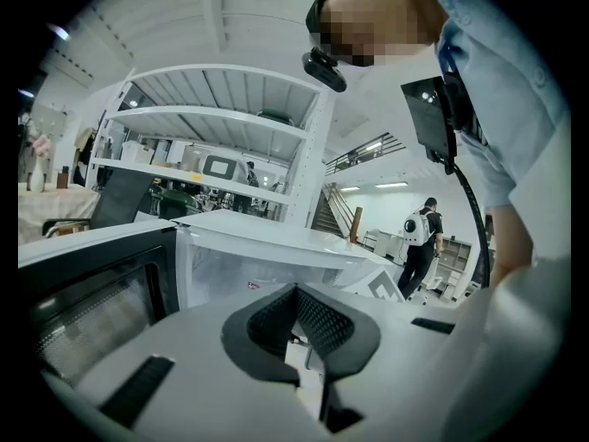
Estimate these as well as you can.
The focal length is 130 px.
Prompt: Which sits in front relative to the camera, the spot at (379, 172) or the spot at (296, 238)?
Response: The spot at (296, 238)

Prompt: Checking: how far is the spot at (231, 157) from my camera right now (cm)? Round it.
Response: 77cm

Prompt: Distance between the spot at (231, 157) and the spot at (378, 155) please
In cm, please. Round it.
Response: 408cm

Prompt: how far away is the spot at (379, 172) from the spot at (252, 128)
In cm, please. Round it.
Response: 410cm

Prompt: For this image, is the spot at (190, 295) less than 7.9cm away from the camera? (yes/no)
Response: No

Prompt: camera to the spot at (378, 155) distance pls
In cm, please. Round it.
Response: 320cm

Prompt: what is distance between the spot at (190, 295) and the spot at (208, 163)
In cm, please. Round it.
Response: 87cm

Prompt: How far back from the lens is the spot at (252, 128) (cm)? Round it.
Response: 76cm

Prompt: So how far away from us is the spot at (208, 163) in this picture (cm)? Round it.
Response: 75cm

